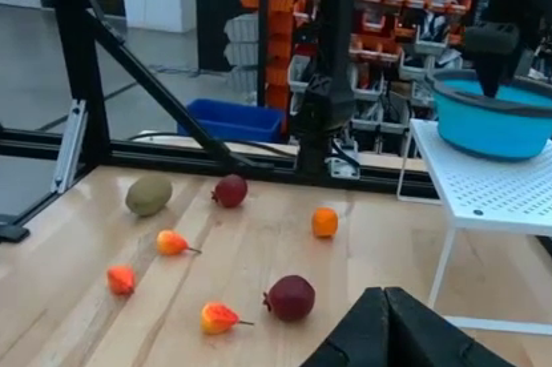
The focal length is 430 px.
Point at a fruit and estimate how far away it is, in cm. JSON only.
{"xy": [289, 299], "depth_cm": 43.2}
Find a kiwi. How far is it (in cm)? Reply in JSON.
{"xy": [149, 190], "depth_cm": 58.9}
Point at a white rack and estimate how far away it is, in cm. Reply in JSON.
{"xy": [540, 196], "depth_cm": 46.4}
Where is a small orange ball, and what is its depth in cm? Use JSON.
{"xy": [325, 220], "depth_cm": 58.8}
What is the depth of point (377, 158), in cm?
87.5
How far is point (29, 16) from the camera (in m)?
5.401
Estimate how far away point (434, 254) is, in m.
0.595
